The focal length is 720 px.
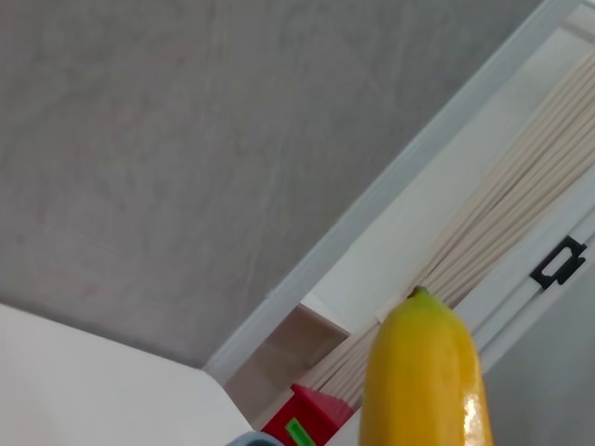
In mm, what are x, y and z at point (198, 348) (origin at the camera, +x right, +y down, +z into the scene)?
(-129, 164, 948)

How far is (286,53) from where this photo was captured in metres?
0.688

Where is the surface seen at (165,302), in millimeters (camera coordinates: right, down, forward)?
(-153, 92, 836)

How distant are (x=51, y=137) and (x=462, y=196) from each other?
216.9cm

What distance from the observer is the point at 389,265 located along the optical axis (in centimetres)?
259.7

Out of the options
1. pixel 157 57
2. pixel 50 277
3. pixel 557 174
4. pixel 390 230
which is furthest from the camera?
pixel 390 230

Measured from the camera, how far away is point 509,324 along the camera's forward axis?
1757mm

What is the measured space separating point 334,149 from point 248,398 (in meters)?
1.819

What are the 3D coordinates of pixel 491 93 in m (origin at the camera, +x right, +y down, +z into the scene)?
(0.258, -0.173, 0.979)

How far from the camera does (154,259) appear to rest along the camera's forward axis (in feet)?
2.524

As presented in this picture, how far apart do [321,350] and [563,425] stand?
959mm

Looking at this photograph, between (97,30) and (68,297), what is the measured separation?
29.6 cm

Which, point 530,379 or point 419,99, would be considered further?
point 530,379

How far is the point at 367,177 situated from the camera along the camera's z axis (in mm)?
943

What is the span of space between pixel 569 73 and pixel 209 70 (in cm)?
212.4

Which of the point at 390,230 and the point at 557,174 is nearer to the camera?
the point at 557,174

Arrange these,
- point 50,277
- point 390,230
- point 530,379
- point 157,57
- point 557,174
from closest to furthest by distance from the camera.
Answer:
point 157,57
point 50,277
point 530,379
point 557,174
point 390,230

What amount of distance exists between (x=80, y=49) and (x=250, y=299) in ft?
1.589

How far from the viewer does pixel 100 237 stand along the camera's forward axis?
27.37 inches

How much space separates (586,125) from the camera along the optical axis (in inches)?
93.98

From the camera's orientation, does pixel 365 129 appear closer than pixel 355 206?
Yes

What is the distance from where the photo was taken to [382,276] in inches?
102.15

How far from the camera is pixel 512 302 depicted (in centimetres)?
175.3
